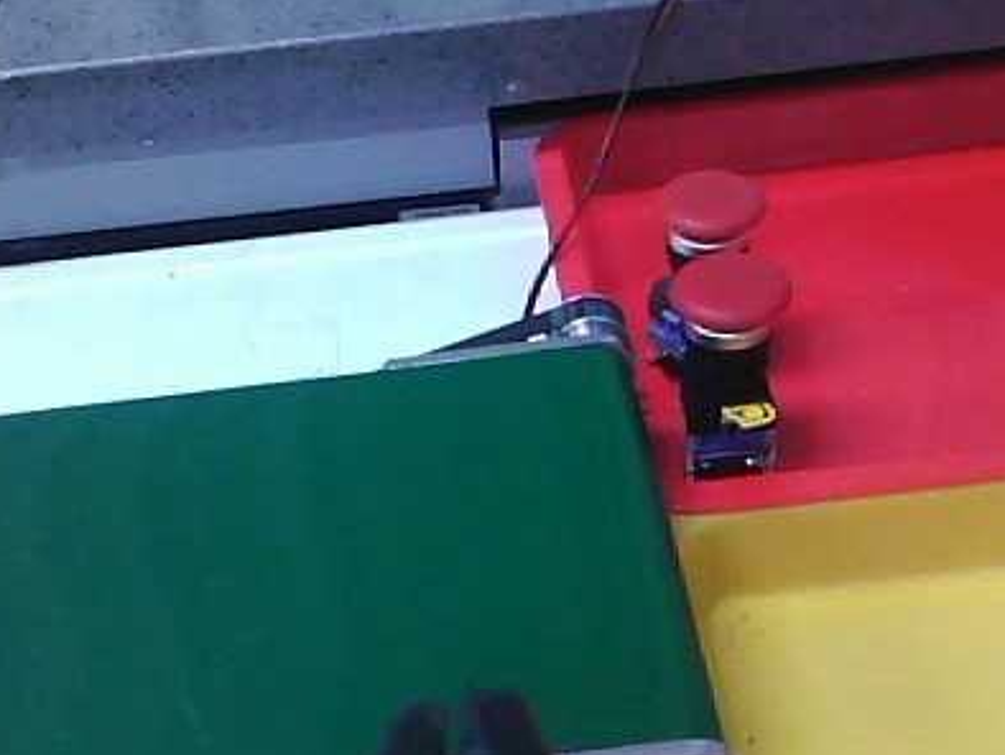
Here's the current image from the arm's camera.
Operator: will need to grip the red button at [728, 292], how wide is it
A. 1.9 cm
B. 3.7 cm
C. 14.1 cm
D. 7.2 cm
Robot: B.
